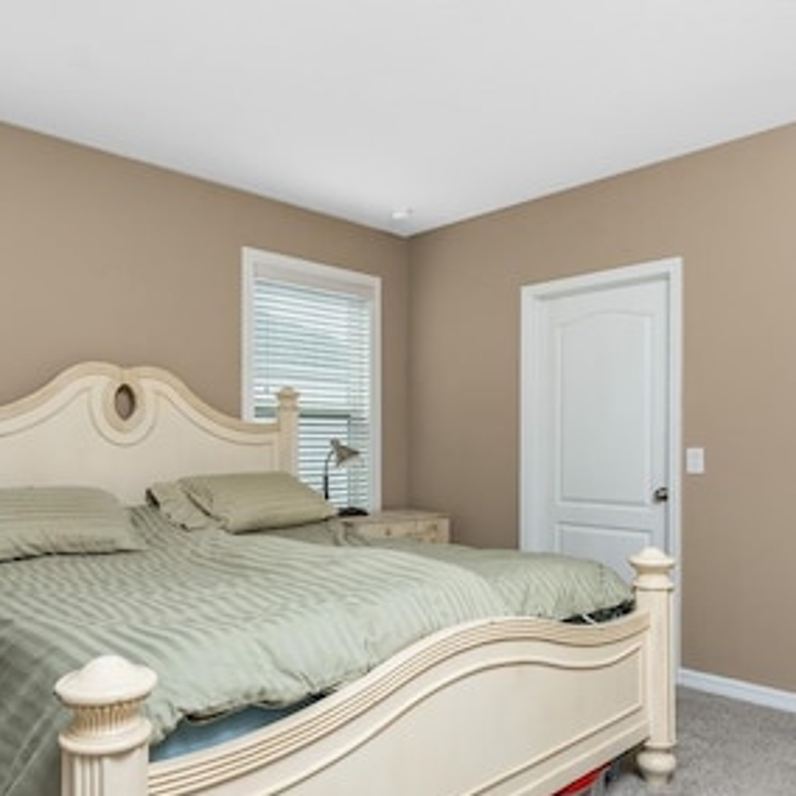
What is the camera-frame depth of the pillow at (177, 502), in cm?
320.5
